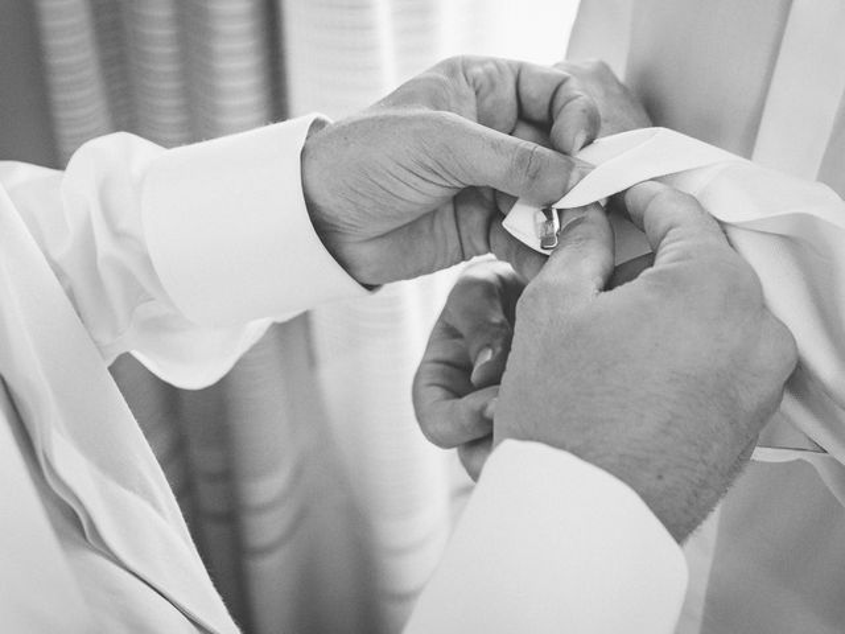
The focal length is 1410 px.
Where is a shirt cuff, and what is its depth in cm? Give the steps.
Position in the image: (239, 229)
Opposite edges: (186, 147), (292, 311)
Size in the image = sqrt((292 - 186)**2 + (311 - 147)**2) = 195 px
True size ~ 8.3 cm
Depth = focal length * true size / size in the image = 1410 * 8.3 / 195 = 60.0 cm
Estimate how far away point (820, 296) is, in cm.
49.4
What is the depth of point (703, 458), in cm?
45.7
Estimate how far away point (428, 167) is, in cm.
55.8
